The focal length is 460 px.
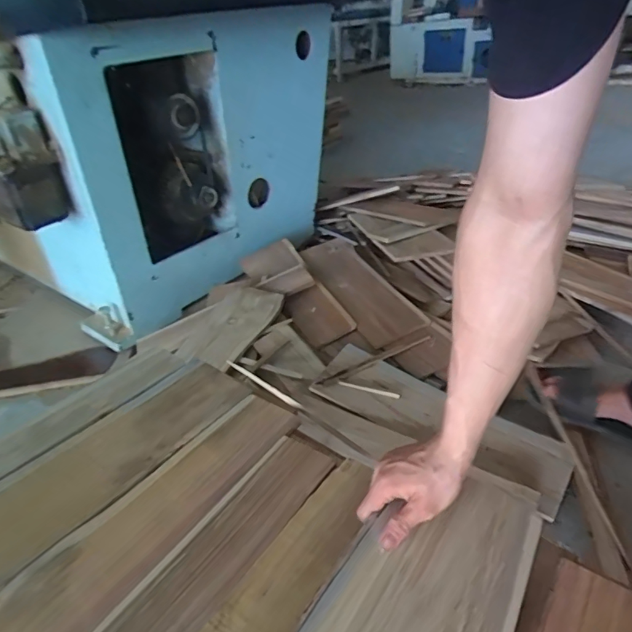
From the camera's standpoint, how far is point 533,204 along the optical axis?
0.328 metres

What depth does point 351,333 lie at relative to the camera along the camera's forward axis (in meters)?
1.153

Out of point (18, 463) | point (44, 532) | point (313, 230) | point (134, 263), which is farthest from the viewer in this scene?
point (313, 230)

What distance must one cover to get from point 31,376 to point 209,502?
1045 millimetres

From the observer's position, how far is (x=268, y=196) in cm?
153.5

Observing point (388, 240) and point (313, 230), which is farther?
point (313, 230)

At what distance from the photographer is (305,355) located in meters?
1.093

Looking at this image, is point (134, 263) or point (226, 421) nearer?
point (226, 421)

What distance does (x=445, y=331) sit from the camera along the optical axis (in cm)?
111.2

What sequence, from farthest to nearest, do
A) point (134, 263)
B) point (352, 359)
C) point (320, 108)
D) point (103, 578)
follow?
point (320, 108) > point (134, 263) > point (352, 359) > point (103, 578)

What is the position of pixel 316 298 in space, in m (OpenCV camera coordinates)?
(0.001, -0.047, 1.259)

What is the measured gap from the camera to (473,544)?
18.49 inches

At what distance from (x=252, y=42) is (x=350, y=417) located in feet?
3.345

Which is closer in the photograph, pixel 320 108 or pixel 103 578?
pixel 103 578

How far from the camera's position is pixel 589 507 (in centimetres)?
78.8

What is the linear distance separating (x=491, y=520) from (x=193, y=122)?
1.144 meters

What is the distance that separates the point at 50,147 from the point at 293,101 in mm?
730

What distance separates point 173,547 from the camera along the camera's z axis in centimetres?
53.8

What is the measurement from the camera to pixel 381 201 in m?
1.764

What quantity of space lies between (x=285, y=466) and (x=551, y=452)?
0.530 meters

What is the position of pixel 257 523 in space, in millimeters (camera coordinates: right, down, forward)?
(-70, 246, 551)

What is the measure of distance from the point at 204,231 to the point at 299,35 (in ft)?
2.101

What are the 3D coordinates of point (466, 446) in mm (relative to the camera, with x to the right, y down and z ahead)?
(146, 127, 450)
